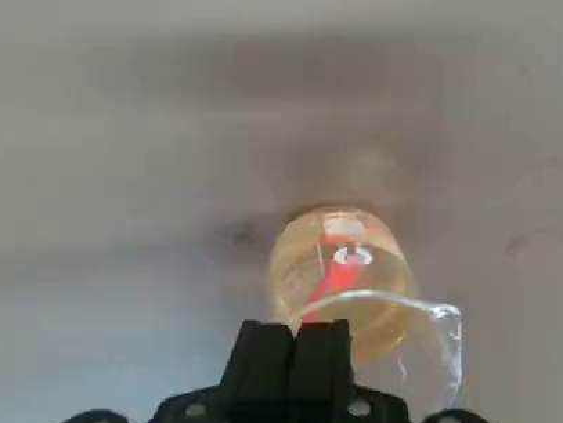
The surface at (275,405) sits 0.110m from the camera.
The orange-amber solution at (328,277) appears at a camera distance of 0.220m.
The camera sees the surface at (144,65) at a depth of 0.249m.
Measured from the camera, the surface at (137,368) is 0.320m away.
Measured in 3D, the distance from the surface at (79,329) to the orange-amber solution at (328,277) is 0.162m.
